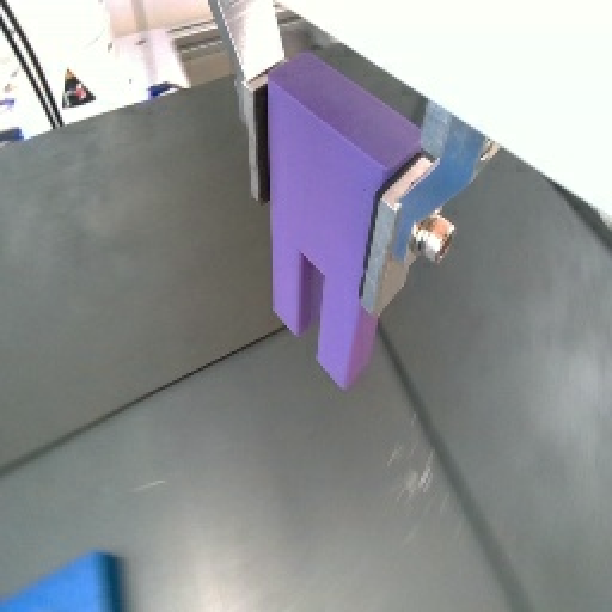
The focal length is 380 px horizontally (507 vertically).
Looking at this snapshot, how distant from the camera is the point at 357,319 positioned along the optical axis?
0.154m

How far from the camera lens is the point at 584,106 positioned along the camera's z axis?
0.058 metres

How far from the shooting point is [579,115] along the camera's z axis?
5.9cm

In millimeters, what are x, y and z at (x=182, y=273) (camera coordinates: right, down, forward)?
(-119, -27, 383)

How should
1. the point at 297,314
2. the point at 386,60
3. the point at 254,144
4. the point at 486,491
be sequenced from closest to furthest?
1. the point at 386,60
2. the point at 254,144
3. the point at 297,314
4. the point at 486,491

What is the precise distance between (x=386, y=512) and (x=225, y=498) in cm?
15.7

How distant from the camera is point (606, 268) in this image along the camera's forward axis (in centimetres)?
31.6

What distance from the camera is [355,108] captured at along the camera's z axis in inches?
4.90

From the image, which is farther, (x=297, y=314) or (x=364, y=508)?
(x=364, y=508)

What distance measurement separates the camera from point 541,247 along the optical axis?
34.7 centimetres

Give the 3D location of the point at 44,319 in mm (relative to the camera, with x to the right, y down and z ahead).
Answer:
(-237, 7, 345)

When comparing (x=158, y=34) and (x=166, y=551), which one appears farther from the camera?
(x=158, y=34)

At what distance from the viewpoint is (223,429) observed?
1.282 feet

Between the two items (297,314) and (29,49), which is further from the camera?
(29,49)

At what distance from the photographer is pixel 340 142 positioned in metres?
0.119

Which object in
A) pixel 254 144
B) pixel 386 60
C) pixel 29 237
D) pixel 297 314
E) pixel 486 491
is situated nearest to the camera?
pixel 386 60

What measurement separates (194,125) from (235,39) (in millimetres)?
256

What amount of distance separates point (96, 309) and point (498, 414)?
0.395 meters

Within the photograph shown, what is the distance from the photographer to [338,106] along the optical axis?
0.411ft

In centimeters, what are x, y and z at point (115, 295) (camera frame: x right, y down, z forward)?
(-17.8, -1.0, 36.4)

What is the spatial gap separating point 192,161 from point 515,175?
31.8 centimetres

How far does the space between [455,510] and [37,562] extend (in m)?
0.392

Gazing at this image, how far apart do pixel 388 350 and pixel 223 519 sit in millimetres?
227
